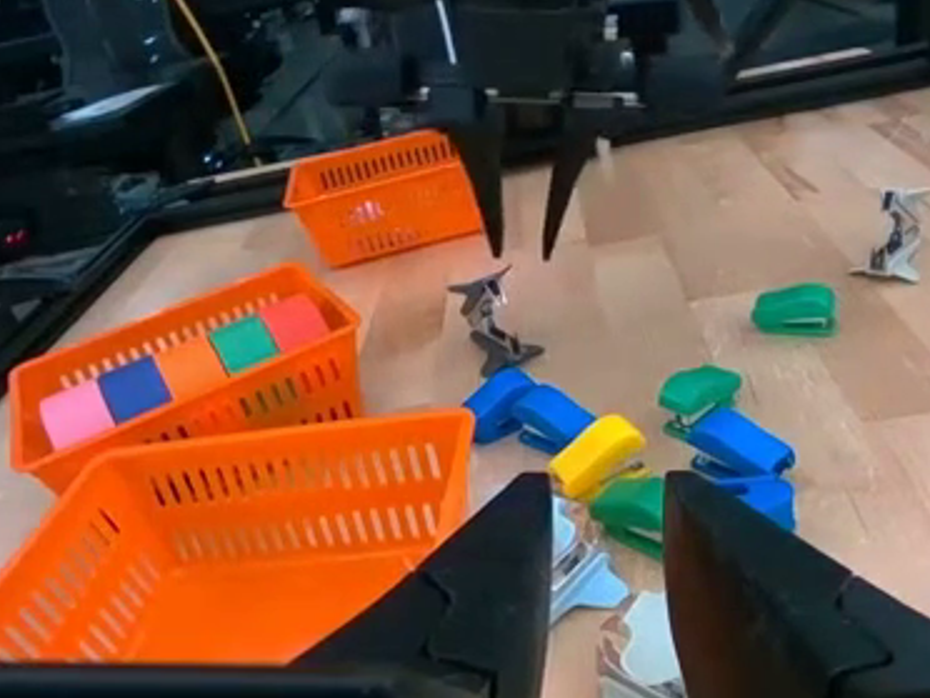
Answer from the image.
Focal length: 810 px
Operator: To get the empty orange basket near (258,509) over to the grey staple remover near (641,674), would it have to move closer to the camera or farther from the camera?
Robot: Closer
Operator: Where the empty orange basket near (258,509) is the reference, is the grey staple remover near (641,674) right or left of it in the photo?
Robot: Right
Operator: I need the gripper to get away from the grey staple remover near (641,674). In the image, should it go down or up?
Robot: Up
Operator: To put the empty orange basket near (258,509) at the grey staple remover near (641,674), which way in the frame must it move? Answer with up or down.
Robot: Down
